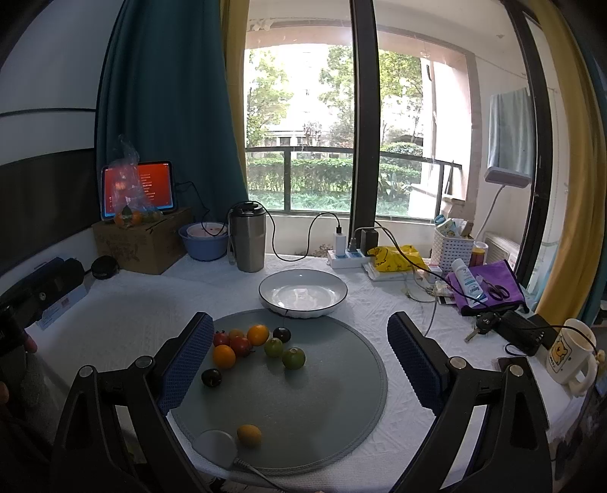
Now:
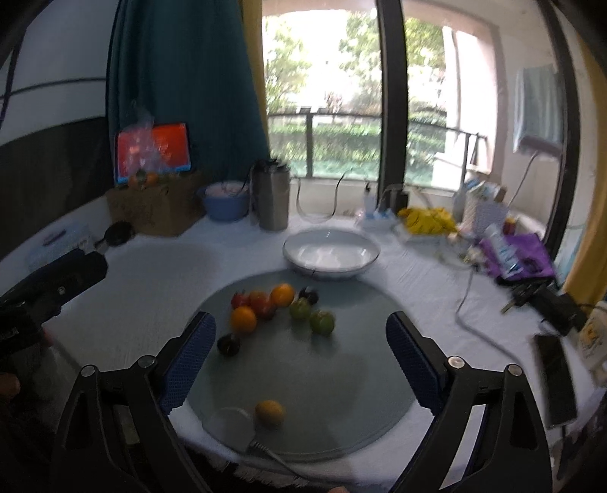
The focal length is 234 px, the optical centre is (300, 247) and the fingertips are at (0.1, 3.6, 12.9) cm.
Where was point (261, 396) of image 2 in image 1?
[242, 421]
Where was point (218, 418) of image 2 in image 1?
[205, 440]
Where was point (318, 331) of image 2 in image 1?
[290, 366]
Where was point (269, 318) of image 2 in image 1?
[247, 355]
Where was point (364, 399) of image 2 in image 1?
[332, 423]
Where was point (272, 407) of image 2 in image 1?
[251, 430]
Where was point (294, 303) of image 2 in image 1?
[268, 342]
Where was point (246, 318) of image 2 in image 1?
[226, 355]
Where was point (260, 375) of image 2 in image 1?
[240, 404]
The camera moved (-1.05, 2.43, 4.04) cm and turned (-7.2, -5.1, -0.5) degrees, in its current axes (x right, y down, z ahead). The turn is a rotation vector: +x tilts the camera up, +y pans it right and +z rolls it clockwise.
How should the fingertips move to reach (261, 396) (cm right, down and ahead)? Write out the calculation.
Same point in image 1: (242, 421)
Lens distortion: too large to triangulate
Estimated depth ≈ 20.4 cm
Right of the camera ≈ -4.0 cm
Down from the camera ≈ 15.4 cm
Offset = (right, down, depth) - fingertips = (-4.0, 15.4, 20.4) - (0.1, 3.6, 12.9) = (-4.1, 11.8, 7.5) cm
Between the fingers? no
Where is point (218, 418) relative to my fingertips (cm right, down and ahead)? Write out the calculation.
Same point in image 1: (205, 440)
Lens distortion: too large to triangulate
Estimated depth ≈ 16.8 cm
Right of the camera ≈ -7.8 cm
Down from the camera ≈ 16.3 cm
Offset = (right, down, depth) - fingertips = (-7.8, 16.3, 16.8) - (0.1, 3.6, 12.9) = (-7.9, 12.7, 3.9) cm
Between the fingers? no
